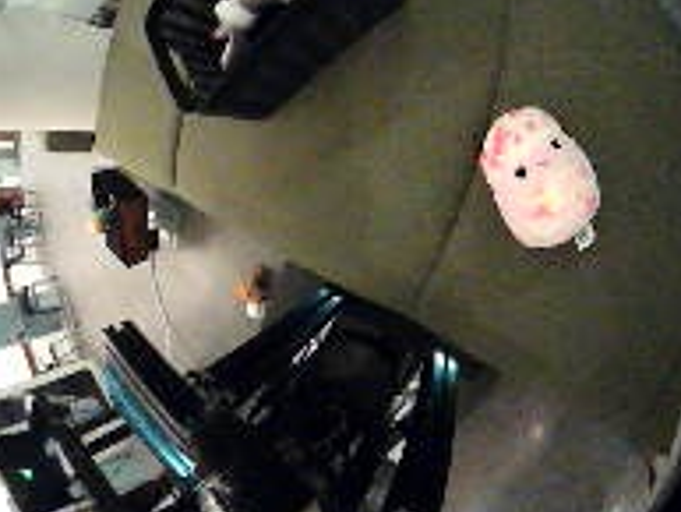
What's the camera's distance to the spot at pixel [54, 436] in cm? 54.7
Measure how much further back the spot at pixel [47, 319] is relative to the spot at pixel [199, 284]. Report lengths in cm. 143.9
what is distance of the spot at pixel [29, 185] to the camera
Report lengths in cm. 304.3
At what distance from the camera does the spot at pixel [478, 132] appear in cm? 30.8
